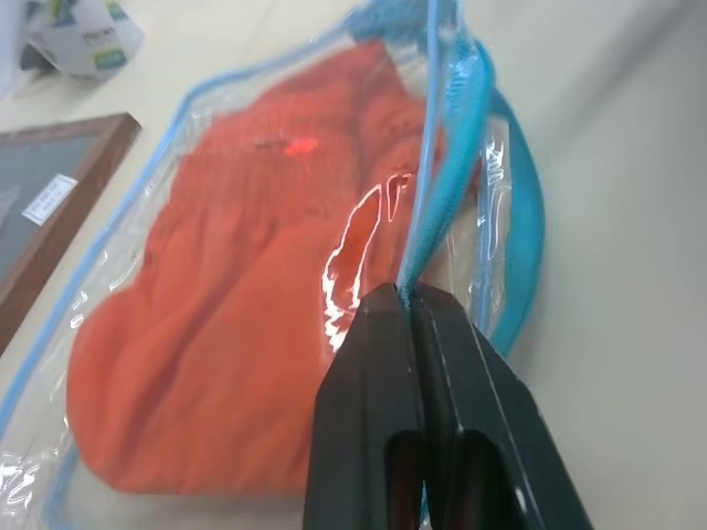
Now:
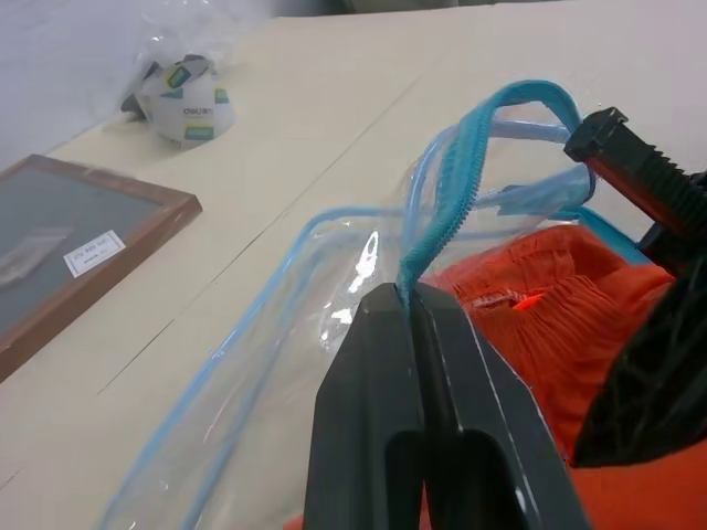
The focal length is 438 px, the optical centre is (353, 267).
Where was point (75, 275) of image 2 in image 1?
[40, 223]
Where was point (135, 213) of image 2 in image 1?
[75, 151]
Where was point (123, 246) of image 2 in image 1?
[75, 182]
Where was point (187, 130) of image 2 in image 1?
[96, 60]
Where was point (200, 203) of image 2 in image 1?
[136, 120]
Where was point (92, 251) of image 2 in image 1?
[47, 198]
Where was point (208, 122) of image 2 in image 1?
[114, 44]
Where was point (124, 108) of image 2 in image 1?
[24, 66]
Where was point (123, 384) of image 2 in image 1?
hidden
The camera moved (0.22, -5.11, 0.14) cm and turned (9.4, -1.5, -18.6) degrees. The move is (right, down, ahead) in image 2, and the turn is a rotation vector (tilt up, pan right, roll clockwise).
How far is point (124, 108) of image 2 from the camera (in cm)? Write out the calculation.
In image 1: (24, 66)
Lens distortion: too large to triangulate
Depth by eye ≈ 50.4 cm
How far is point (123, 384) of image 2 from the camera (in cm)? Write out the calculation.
In image 1: hidden, so can't triangulate
Depth by eye ≈ 23.5 cm
